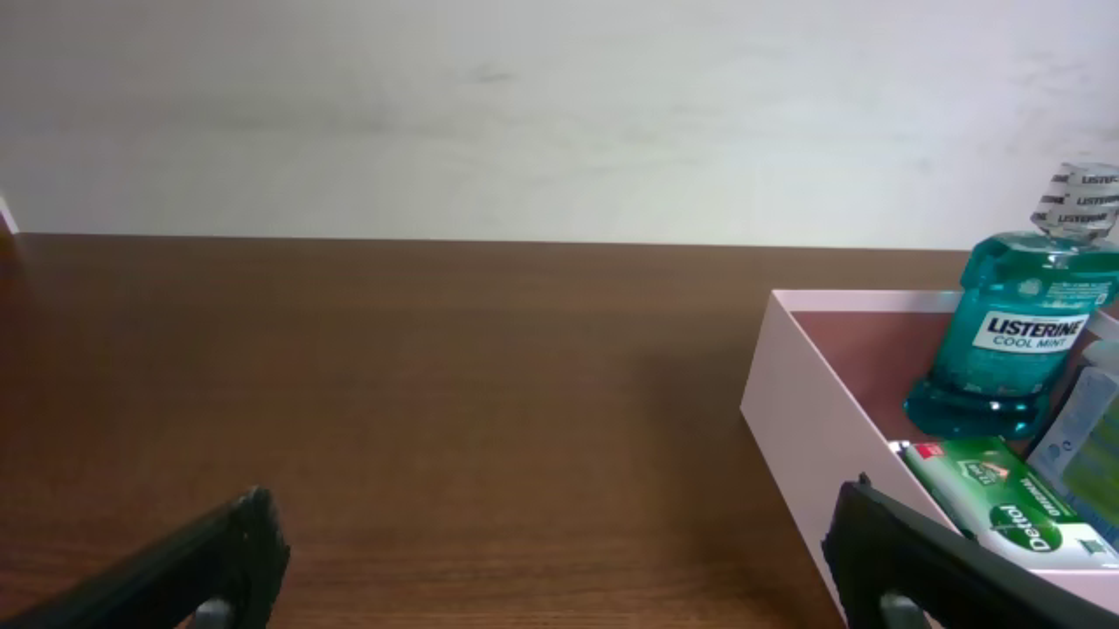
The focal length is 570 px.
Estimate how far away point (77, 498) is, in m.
0.30
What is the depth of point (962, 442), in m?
0.32
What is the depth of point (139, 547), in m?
0.28
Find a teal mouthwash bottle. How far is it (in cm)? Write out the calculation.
Location: (1039, 278)
Endpoints: (966, 268), (1078, 333)
Span in pixels = √((1078 - 966)² + (333 - 268)²) = 129 px
Actual span ≈ 7.1 cm
Distance from the camera = focal length · actual span / span in pixels = 570 · 7.1 / 129 = 31.4 cm
